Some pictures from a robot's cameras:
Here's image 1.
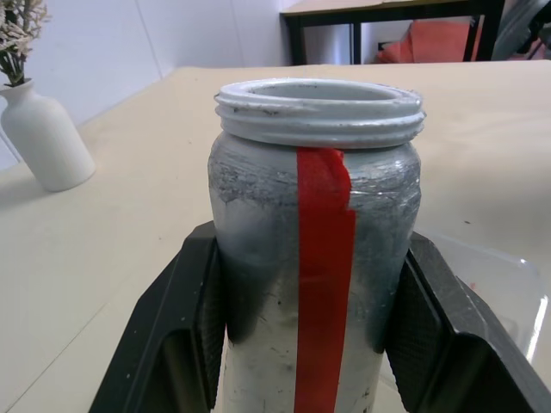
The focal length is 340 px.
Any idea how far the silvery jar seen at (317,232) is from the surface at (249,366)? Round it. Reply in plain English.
The silvery jar seen at (317,232) and the surface at (249,366) sit about 4 centimeters from each other.
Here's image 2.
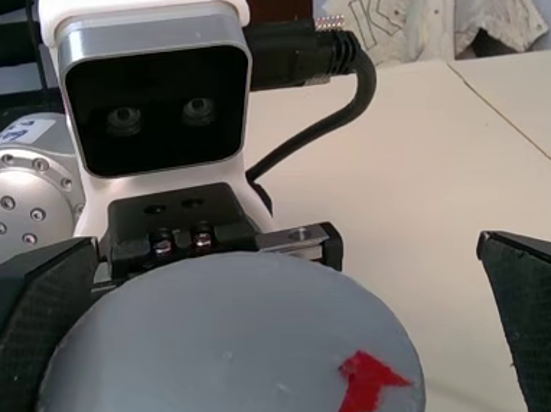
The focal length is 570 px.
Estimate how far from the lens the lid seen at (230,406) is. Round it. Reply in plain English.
The lid seen at (230,406) is at a depth of 7 centimeters.
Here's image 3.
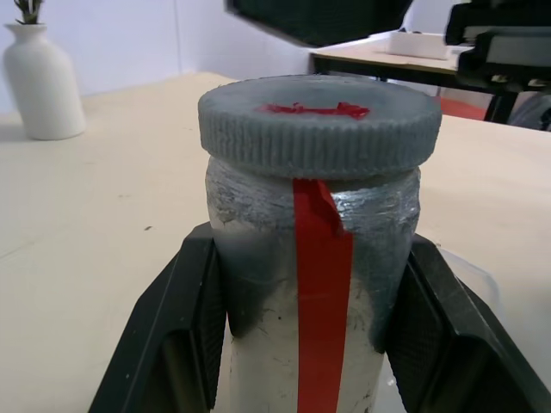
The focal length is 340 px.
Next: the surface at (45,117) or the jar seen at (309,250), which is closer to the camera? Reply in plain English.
Of the surface at (45,117) and the jar seen at (309,250), nearest the camera position is the jar seen at (309,250).
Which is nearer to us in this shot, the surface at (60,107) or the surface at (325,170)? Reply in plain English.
When the surface at (60,107) and the surface at (325,170) are compared by distance to the camera, the closer is the surface at (325,170).
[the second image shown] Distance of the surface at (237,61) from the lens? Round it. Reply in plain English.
Along the camera's viewing axis, the surface at (237,61) is 13 centimeters out.
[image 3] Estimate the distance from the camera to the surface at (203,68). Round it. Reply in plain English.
The surface at (203,68) appears at a camera distance of 82 centimeters.
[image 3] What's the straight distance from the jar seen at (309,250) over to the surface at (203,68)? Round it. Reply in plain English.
The real-world distance between the jar seen at (309,250) and the surface at (203,68) is approximately 86 centimeters.
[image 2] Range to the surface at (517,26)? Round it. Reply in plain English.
Along the camera's viewing axis, the surface at (517,26) is 111 centimeters out.
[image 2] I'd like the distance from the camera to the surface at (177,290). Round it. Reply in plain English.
Seen from the camera, the surface at (177,290) lies at a depth of 8 centimeters.
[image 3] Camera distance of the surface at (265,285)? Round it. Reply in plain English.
The surface at (265,285) sits 7 centimeters from the camera.
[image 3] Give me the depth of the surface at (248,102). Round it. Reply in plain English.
Along the camera's viewing axis, the surface at (248,102) is 6 centimeters out.
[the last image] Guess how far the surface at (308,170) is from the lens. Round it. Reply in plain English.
Judging by eye, the surface at (308,170) is 6 centimeters from the camera.
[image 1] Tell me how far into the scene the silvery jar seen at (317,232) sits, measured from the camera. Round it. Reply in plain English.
The photo places the silvery jar seen at (317,232) at a depth of 6 centimeters.
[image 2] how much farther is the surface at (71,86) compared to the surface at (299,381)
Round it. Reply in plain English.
The depth of the surface at (71,86) exceeds that of the surface at (299,381) by 5 centimeters.
